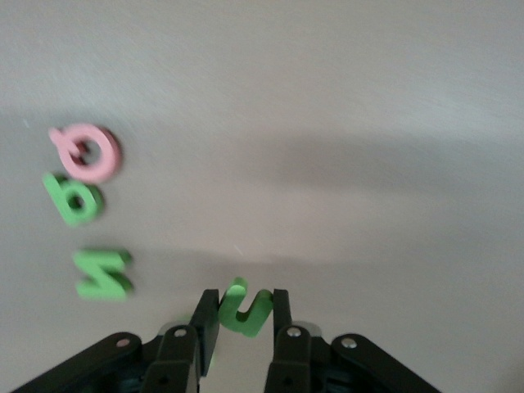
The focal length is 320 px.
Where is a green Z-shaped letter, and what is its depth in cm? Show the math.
Pixel: (104, 266)
Opposite edges: (103, 250), (103, 299)
Size in pixels = 299 - 250 = 49 px
Real size ≈ 3.2 cm
Depth = focal length * real size / size in pixels = 320 * 3.2 / 49 = 20.9 cm
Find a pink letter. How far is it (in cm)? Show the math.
Pixel: (70, 141)
Opposite edges: (76, 124), (103, 181)
Size in pixels = sqrt((103 - 76)^2 + (181 - 124)^2) = 63 px
Real size ≈ 3.5 cm
Depth = focal length * real size / size in pixels = 320 * 3.5 / 63 = 17.8 cm
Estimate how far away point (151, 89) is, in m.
0.182
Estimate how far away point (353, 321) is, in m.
0.213
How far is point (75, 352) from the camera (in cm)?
22.1
